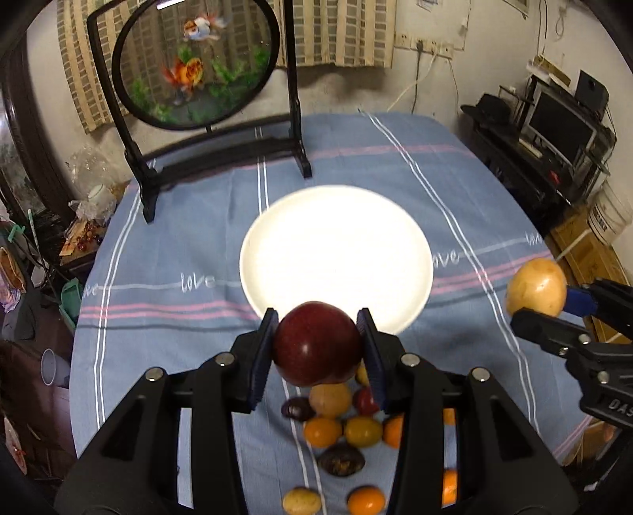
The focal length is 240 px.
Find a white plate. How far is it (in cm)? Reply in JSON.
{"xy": [336, 222], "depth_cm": 37.7}
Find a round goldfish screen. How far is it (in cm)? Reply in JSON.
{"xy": [194, 63], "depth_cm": 27.7}
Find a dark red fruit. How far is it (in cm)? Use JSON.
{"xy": [319, 343], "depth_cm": 9.2}
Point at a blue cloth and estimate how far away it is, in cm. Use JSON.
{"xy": [158, 237], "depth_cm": 37.9}
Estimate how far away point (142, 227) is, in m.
0.394
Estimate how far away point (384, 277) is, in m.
0.320
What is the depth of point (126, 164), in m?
0.943
